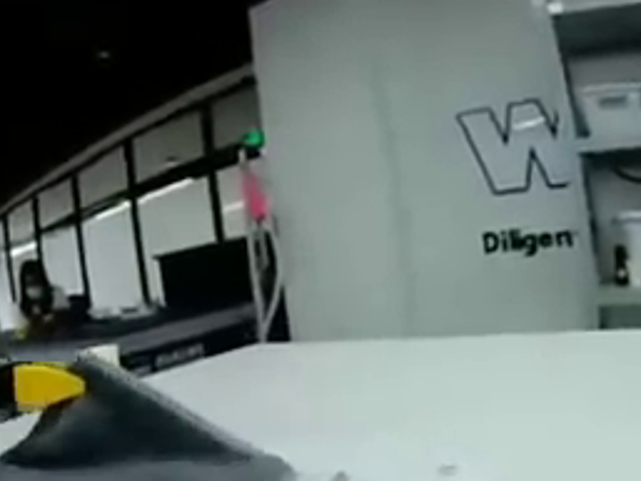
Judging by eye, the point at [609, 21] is 6.0 ft from the camera.
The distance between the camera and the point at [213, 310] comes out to 9.7 ft.
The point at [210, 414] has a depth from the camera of 2.0 ft.
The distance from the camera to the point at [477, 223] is 8.5 ft.
